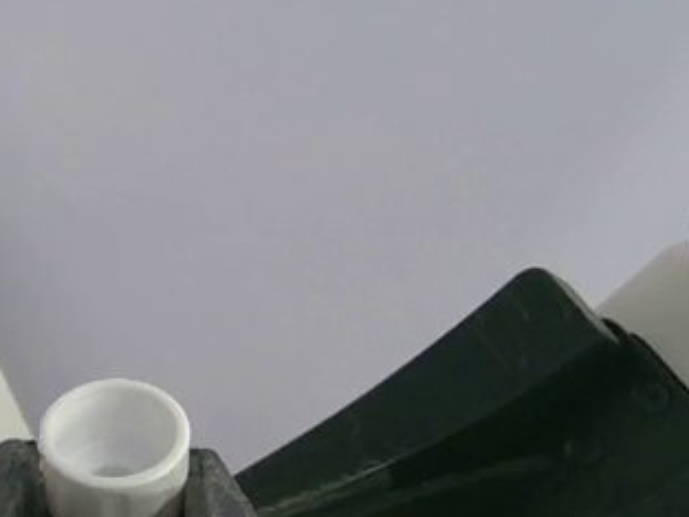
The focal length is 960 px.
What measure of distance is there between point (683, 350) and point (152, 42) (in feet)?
2.068

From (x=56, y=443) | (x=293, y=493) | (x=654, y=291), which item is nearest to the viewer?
(x=56, y=443)

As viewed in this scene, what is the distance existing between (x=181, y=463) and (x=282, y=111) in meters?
0.655

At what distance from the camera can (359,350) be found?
0.778 meters

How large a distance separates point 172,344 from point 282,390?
100 millimetres

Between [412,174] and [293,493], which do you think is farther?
[412,174]

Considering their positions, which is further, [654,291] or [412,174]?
[412,174]

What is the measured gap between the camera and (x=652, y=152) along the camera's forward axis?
0.745 meters

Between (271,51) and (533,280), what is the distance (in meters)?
0.592

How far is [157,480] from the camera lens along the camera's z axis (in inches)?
4.55

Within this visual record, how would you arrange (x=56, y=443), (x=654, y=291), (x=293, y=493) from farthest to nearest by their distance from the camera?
(x=654, y=291) > (x=293, y=493) > (x=56, y=443)

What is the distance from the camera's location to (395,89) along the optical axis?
0.751 metres

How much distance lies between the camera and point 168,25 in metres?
0.758

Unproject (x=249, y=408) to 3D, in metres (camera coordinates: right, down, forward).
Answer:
(-0.079, 0.124, 0.791)

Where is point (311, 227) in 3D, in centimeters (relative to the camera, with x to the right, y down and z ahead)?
(-2.8, -2.4, 76.9)

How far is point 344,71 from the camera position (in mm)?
752

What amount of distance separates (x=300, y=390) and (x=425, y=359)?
60.5 cm

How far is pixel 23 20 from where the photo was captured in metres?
0.766

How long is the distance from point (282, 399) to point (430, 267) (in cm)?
15.8

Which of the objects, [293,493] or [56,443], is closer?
[56,443]

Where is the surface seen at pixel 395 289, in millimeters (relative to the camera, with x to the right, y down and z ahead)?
(36, 25, 769)

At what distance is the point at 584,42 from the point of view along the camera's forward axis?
0.738m

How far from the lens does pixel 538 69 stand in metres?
0.742
